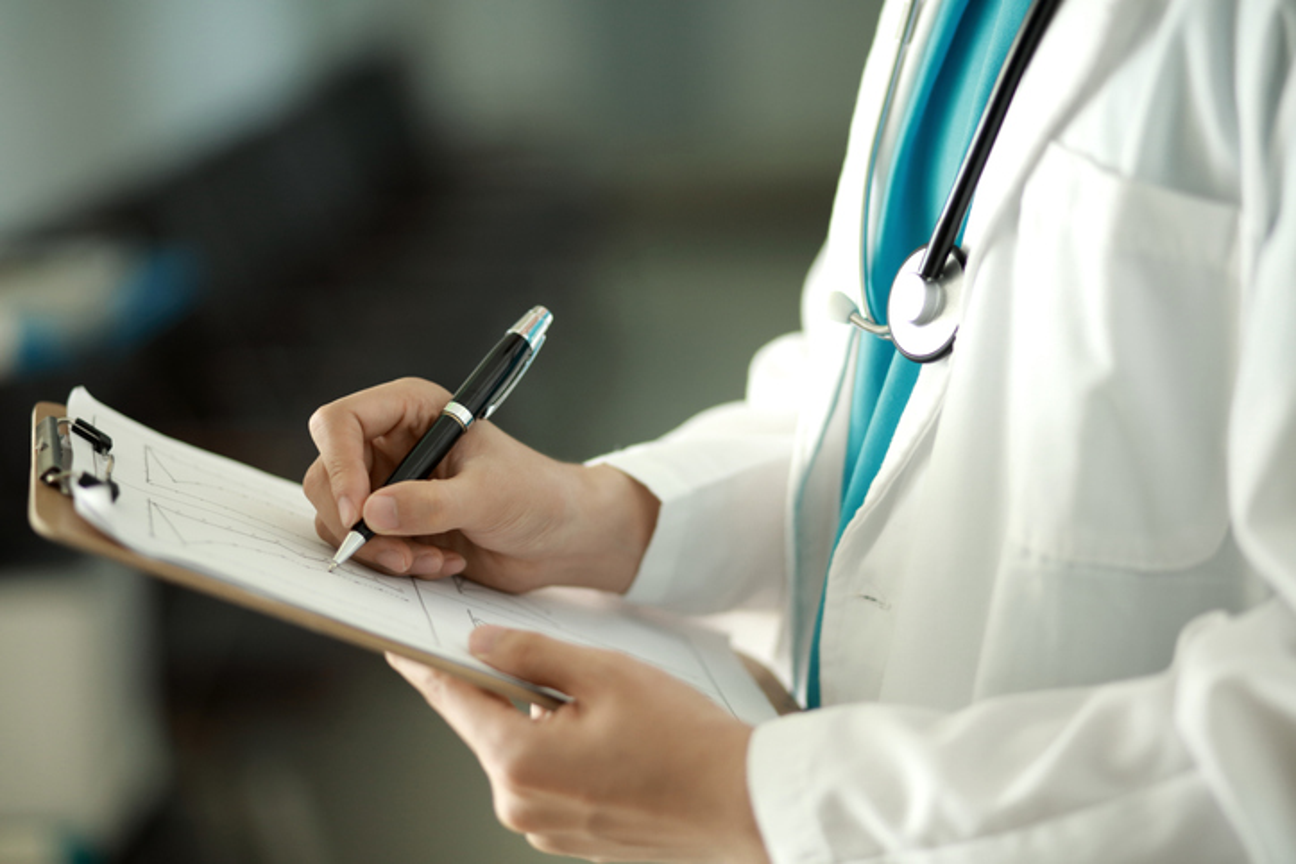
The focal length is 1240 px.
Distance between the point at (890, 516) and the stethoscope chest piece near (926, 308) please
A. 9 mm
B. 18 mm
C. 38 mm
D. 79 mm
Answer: D.
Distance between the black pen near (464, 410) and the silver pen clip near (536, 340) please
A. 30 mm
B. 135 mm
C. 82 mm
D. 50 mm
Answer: D.
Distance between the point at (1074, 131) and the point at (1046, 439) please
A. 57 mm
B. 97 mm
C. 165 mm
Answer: B.
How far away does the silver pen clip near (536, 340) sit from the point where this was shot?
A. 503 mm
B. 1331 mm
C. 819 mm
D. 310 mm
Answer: A.
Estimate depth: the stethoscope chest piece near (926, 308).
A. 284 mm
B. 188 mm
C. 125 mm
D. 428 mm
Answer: D.
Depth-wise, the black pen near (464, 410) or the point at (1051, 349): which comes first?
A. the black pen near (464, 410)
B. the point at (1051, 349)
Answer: B.
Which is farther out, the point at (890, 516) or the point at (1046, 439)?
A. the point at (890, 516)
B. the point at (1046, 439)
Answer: A.
